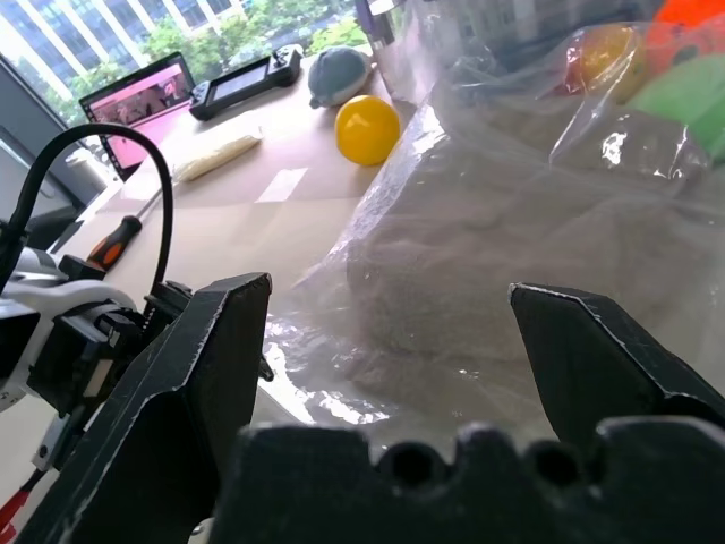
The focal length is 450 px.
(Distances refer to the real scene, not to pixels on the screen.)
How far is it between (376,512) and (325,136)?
51.9 centimetres

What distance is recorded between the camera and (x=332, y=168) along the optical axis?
470 mm

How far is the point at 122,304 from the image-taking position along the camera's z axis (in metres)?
0.254

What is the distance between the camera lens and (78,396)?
219mm

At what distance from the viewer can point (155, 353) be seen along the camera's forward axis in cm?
6.4

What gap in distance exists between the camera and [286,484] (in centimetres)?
4.7

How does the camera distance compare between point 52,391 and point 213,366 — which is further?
point 52,391

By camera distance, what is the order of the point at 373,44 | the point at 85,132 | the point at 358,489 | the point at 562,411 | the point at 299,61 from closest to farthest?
the point at 358,489
the point at 562,411
the point at 85,132
the point at 373,44
the point at 299,61

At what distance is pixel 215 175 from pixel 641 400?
589mm

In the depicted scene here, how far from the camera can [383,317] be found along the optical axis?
9.85 inches

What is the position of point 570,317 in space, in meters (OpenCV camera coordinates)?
(0.037, 0.008, 0.078)

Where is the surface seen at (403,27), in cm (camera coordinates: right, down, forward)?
(4.2, -22.7, 41.8)

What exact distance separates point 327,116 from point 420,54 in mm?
179

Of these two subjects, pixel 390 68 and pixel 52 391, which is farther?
pixel 390 68

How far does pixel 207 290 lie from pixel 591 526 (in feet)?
0.218

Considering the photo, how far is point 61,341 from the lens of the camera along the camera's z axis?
0.713ft

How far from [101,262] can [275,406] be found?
1.200ft

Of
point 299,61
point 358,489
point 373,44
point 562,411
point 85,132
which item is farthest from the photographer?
point 299,61

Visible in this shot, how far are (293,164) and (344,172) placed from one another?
0.088 metres

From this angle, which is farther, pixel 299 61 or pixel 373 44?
pixel 299 61

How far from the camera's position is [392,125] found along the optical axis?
0.419 m

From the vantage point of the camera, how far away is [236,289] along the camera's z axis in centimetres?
8.3

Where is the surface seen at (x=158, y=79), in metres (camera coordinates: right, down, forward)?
(-0.376, -0.355, 0.830)
